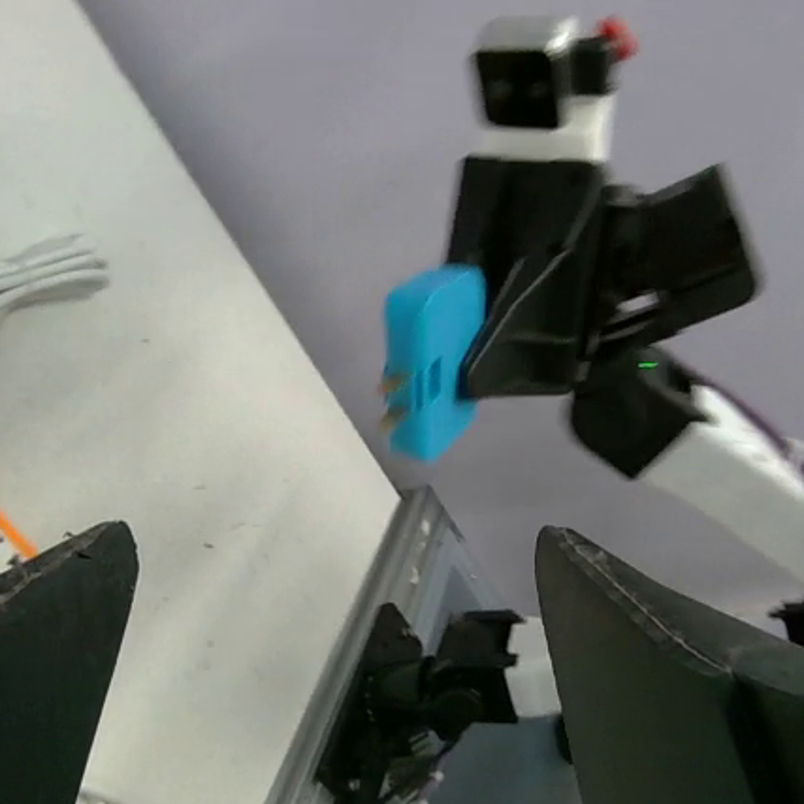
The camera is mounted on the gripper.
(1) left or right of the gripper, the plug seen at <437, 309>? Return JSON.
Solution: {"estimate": "right"}
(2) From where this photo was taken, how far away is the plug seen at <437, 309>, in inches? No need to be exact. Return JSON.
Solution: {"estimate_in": 10}
